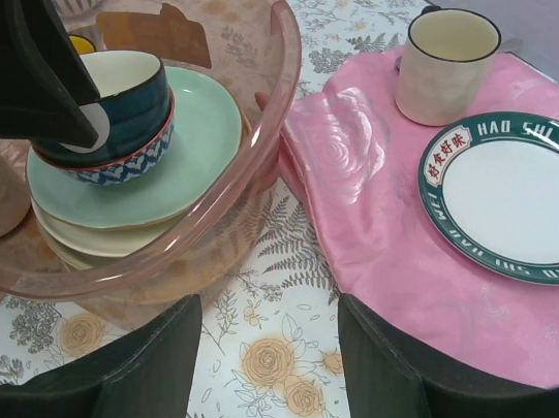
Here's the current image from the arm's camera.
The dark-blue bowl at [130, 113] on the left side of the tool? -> yep
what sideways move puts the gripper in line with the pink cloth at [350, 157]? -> The off-center distance of the pink cloth at [350, 157] from the gripper centerline is 0.082m to the right.
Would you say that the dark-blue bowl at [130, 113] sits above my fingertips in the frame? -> Yep.
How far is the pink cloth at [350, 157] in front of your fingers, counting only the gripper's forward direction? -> The along-axis distance from the fingertips to the pink cloth at [350, 157] works out to 0.267m.
